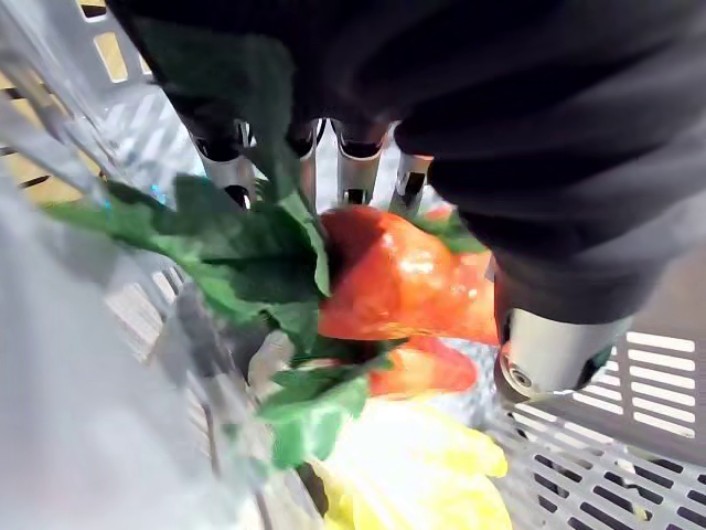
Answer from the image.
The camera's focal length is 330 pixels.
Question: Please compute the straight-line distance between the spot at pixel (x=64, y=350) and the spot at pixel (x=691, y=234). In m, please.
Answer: Best guess: 0.180m.

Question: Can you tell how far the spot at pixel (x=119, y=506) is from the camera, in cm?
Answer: 11.3cm or so.

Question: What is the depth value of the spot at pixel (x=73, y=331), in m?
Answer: The spot at pixel (x=73, y=331) sits about 0.124m away.

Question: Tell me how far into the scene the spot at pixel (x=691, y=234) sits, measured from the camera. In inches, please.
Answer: Somewhere near 2.5in.

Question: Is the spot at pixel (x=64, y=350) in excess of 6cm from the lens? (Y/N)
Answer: Y.

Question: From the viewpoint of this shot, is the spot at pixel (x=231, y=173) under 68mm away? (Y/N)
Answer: N.

